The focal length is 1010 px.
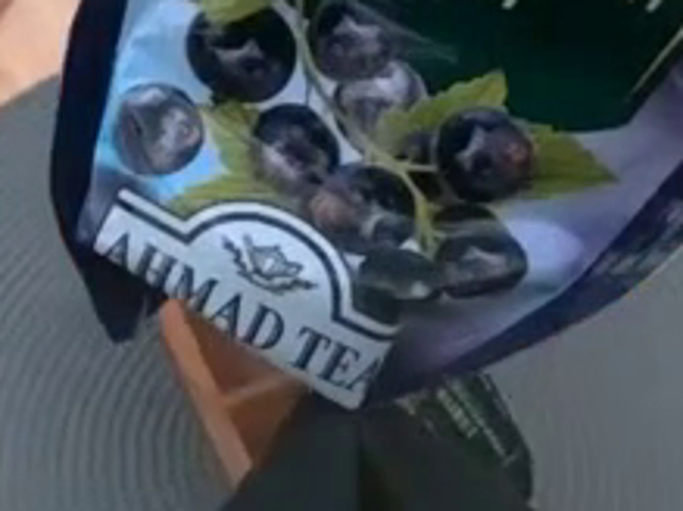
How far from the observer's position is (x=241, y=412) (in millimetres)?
309

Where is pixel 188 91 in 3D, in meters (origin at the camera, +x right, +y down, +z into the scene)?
(-0.016, -0.017, 0.106)

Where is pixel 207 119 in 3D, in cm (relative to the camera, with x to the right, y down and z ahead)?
(-1.4, -1.4, 10.6)

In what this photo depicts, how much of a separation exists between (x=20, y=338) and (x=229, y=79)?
284mm

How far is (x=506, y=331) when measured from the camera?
0.107 metres

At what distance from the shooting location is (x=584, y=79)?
0.319 ft

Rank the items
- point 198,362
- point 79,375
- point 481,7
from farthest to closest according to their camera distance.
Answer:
point 79,375, point 198,362, point 481,7

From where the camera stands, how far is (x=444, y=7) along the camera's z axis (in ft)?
0.320

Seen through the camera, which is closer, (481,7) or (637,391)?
(481,7)

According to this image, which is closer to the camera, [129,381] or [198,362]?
[198,362]

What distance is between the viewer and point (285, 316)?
0.360 feet

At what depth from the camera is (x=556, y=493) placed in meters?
0.350

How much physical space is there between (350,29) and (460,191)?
0.019m

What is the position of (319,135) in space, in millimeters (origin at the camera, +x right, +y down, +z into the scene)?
(-2, -12, 104)

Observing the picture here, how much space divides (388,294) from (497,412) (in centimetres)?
19.5

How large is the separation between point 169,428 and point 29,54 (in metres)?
0.177

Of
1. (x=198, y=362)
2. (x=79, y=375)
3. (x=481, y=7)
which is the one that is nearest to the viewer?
(x=481, y=7)

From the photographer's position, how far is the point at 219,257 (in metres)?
0.110

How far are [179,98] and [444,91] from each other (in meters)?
0.028

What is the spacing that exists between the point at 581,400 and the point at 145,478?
0.511 ft

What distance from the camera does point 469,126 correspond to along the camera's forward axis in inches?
3.97

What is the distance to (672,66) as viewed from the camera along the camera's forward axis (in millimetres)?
95
